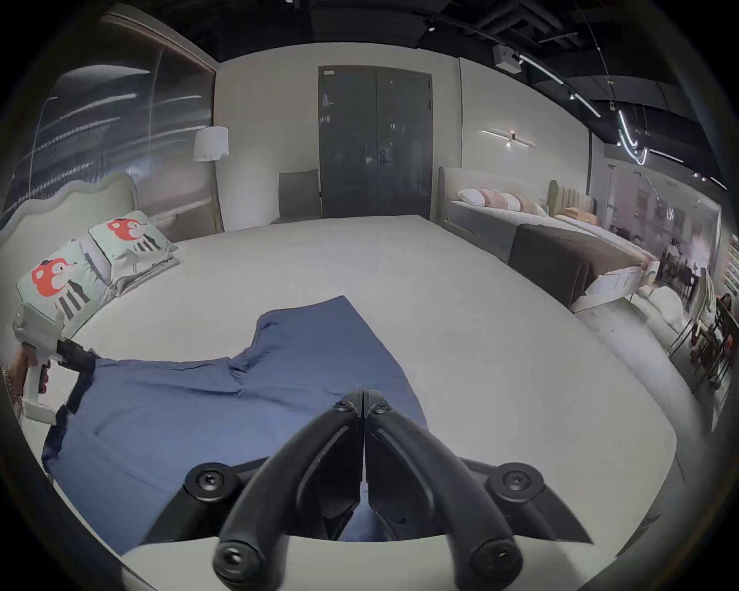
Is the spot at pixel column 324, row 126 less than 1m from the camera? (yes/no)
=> no
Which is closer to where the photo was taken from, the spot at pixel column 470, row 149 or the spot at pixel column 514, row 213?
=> spot at pixel column 514, row 213
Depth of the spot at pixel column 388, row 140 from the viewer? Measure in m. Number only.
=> 2.23
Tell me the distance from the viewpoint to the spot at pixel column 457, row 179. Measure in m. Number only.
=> 2.39
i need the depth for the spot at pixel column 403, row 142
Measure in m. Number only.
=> 2.27
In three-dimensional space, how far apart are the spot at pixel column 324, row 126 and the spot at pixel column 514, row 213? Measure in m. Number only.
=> 2.39
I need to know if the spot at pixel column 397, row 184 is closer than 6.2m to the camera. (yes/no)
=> yes
